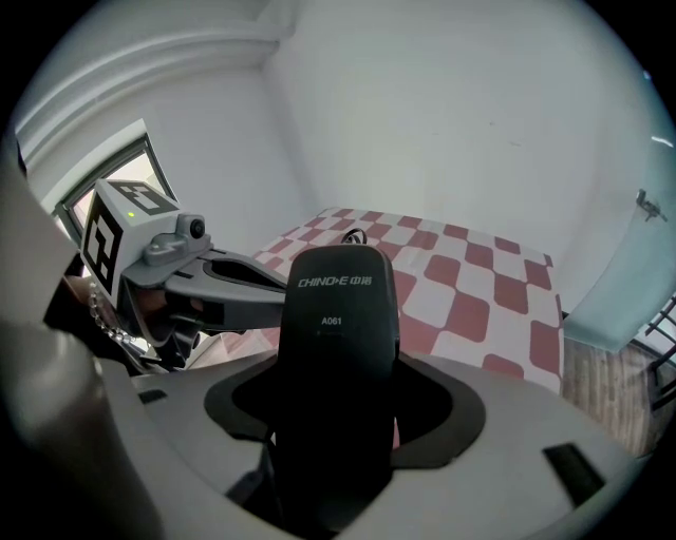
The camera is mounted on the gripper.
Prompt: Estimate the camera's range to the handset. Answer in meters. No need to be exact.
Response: 0.08 m

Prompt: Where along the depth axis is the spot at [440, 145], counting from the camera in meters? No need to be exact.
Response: 0.62 m

